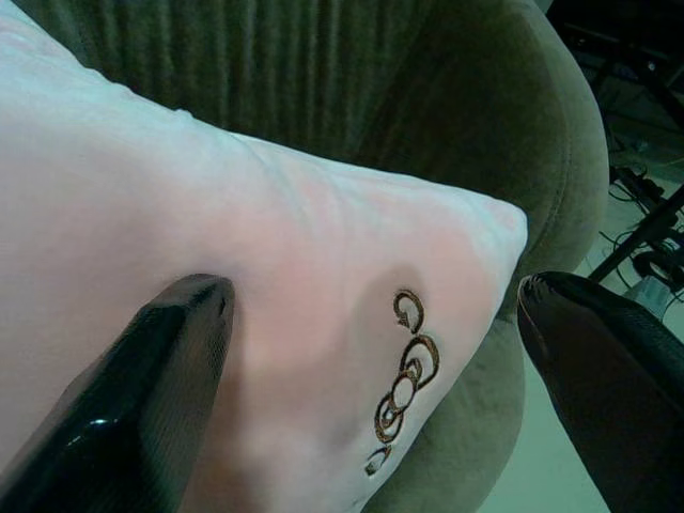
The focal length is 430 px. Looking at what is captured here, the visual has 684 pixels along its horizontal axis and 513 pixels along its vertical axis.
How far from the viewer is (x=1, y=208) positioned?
0.288ft

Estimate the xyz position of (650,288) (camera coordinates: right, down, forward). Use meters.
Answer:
(0.832, 0.093, 1.154)

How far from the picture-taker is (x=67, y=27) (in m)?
0.47

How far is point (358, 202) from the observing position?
0.456ft

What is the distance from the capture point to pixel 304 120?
0.60 m

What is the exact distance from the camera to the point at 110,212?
95 millimetres

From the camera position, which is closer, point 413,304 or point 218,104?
point 413,304

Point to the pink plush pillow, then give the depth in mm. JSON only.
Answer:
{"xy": [268, 268], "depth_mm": 115}

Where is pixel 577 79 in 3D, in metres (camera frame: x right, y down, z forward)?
(0.278, -0.204, 0.503)

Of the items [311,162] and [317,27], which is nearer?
[311,162]

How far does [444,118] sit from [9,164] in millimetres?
517

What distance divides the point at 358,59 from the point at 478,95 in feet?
0.53

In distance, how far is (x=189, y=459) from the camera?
0.249ft

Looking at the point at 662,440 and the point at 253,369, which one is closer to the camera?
the point at 662,440

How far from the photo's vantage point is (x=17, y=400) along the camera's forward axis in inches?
3.50

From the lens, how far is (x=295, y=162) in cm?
13.0

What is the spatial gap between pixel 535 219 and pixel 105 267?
0.48m
